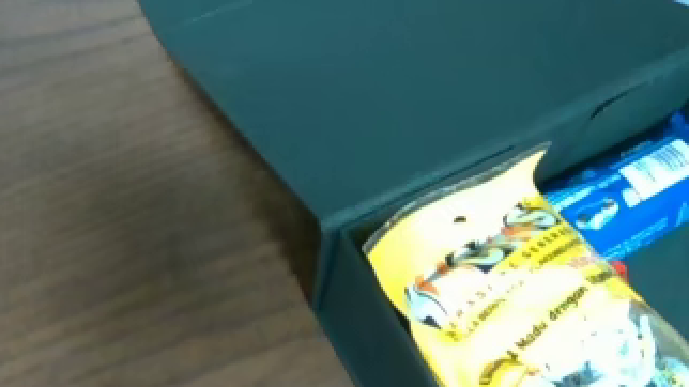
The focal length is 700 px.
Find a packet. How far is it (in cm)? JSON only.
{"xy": [636, 193], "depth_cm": 30.0}
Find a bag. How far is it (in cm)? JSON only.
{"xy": [578, 377], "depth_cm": 23.3}
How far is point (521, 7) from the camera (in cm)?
32.7
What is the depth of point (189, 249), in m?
0.320
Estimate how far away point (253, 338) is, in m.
0.306
